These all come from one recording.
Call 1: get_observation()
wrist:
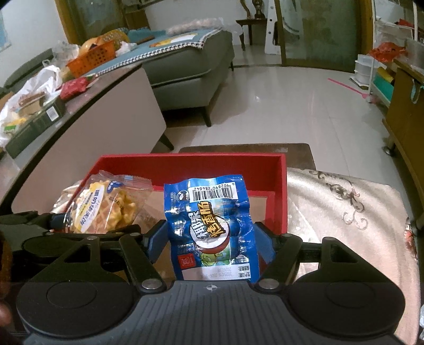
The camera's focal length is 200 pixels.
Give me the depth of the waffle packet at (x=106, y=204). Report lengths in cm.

about 17.2 centimeters

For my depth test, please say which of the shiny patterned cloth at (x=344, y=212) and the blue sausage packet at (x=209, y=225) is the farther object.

the shiny patterned cloth

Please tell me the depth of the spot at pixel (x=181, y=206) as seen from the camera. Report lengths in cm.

about 14.3 centimeters

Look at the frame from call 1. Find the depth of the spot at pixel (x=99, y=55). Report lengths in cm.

about 77.7 centimeters

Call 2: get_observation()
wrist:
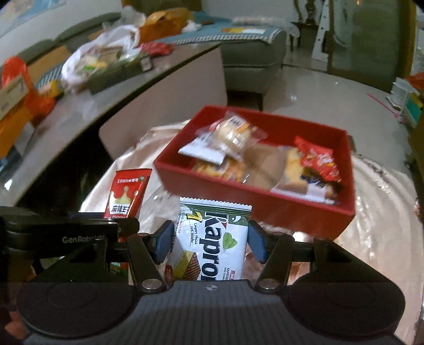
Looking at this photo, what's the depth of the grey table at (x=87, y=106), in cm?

about 37.9 centimeters

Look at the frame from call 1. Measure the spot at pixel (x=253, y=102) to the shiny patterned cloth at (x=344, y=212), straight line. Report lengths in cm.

about 91.0 centimeters

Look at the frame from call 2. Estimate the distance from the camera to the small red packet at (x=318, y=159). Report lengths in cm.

about 26.3 centimeters

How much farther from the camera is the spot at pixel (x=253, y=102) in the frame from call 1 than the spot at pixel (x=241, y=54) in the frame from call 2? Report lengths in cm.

27.3 centimeters

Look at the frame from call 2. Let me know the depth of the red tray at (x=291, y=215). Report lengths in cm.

about 23.0 centimeters

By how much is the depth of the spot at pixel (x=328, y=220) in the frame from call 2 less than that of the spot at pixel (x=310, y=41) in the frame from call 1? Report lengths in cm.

96.4 centimeters

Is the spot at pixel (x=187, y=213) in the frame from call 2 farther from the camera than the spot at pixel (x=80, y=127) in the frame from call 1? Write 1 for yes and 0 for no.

0

